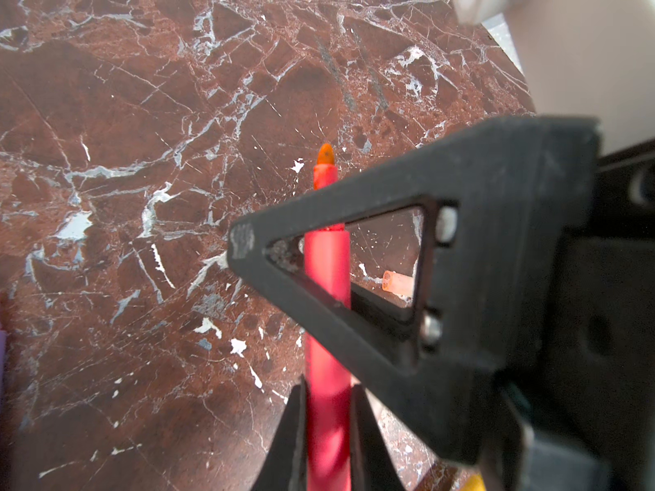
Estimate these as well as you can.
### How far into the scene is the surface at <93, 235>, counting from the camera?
Around 177 mm.

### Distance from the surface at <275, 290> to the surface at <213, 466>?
Around 138 mm.

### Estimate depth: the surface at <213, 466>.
Around 159 mm.

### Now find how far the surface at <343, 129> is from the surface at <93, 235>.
Around 214 mm.

